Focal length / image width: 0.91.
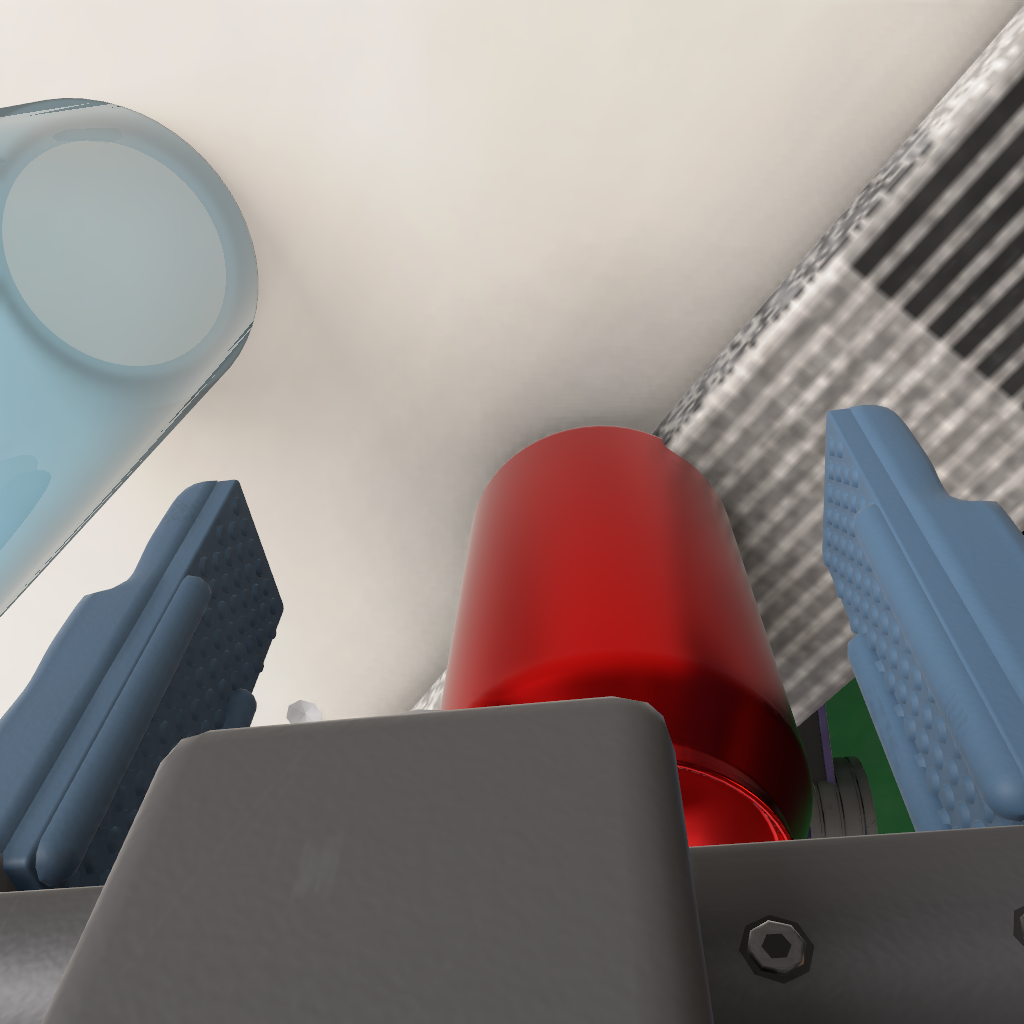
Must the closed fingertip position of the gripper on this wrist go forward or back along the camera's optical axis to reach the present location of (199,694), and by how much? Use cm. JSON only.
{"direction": "back", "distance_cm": 2.4}

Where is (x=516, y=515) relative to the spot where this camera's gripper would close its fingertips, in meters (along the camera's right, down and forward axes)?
(-0.003, 0.000, 0.042)

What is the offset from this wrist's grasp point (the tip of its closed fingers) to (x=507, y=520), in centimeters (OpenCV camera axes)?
(-0.5, 0.1, 4.3)

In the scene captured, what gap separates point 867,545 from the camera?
0.389ft

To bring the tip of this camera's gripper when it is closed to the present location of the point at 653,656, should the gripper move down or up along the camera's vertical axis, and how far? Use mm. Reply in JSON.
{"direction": "down", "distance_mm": 22}

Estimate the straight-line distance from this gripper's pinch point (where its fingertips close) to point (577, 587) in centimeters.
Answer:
1.6

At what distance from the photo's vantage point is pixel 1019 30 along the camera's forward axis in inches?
7.24

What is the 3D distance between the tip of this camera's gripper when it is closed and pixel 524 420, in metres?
0.09

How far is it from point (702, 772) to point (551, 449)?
0.333 feet

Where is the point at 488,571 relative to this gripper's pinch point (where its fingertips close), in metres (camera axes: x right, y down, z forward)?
(-0.008, 0.011, 0.031)

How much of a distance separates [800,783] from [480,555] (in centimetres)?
8.1

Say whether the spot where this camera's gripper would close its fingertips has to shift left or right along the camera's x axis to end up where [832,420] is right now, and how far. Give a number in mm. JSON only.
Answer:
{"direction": "right", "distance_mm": 45}

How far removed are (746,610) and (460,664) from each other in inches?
2.14

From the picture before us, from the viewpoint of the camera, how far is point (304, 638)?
276 mm

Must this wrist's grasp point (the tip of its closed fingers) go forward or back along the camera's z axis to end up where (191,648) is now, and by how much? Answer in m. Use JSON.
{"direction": "back", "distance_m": 0.027}

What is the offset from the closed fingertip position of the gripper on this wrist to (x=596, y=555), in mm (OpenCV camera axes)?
(12, 7, 15)

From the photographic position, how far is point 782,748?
0.15 metres

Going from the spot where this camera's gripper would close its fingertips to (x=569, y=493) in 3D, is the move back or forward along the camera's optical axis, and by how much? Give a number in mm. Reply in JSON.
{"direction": "forward", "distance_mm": 39}

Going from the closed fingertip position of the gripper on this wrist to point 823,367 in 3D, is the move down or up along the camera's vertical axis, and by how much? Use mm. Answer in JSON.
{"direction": "up", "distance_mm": 33}

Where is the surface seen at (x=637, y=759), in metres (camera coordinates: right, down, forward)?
(0.007, 0.013, 0.051)
